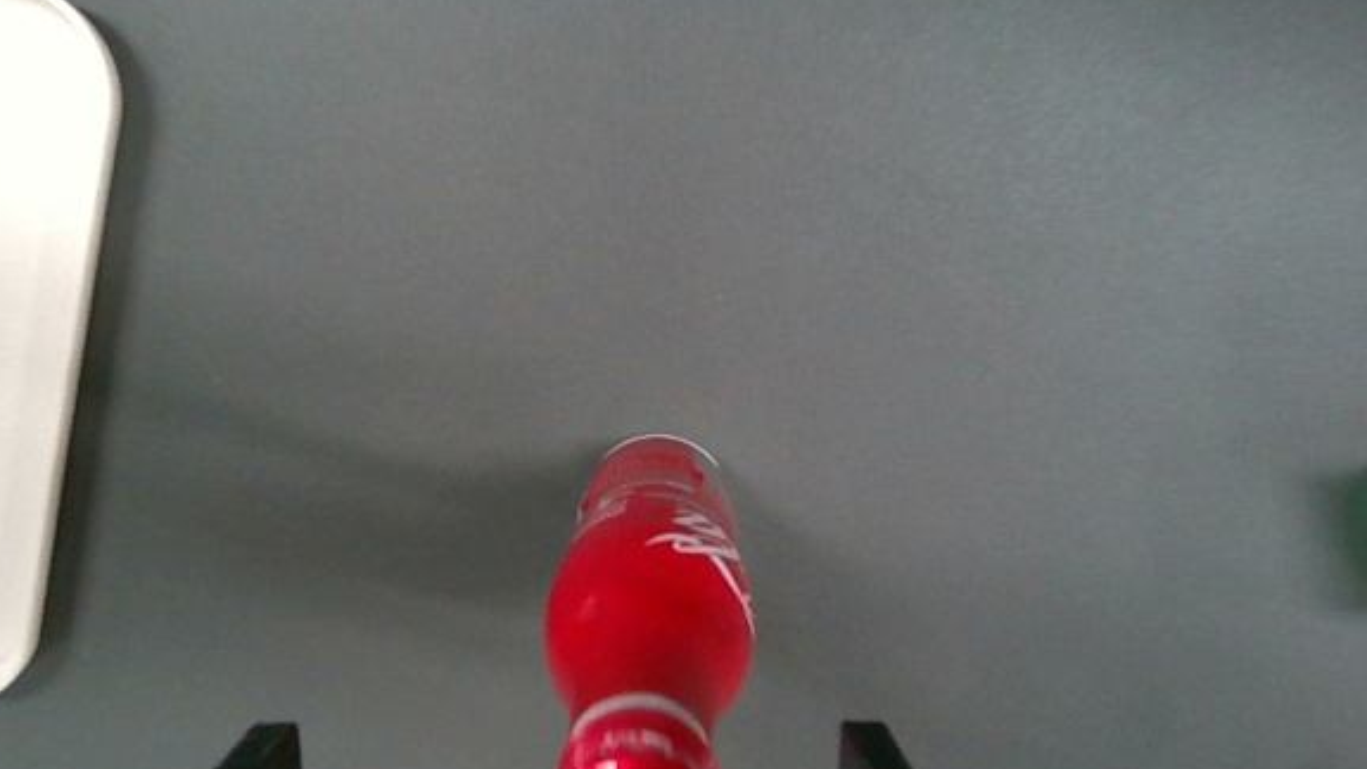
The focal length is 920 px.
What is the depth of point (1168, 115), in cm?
30.7
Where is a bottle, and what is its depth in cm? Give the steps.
Location: (646, 615)
Edges: (551, 668), (746, 668)
Apparent span = 746 - 551 = 195 px
True span ~ 4.4 cm
Distance from the camera = focal length * true span / apparent span = 920 * 4.4 / 195 = 20.8 cm
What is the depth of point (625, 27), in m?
0.306
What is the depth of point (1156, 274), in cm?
31.8
